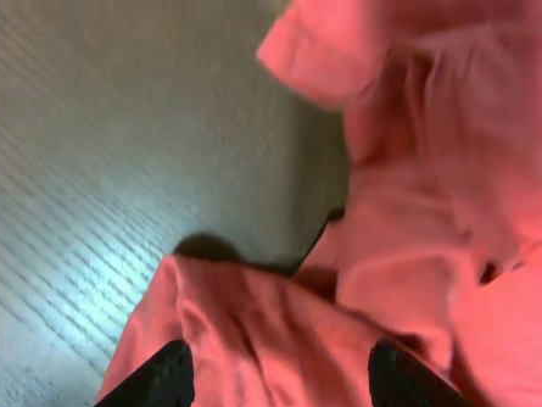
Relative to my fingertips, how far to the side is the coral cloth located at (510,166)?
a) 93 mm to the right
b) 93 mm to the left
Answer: a
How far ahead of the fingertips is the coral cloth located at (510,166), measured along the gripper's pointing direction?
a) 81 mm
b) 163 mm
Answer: a
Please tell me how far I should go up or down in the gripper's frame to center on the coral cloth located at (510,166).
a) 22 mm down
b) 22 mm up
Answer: b
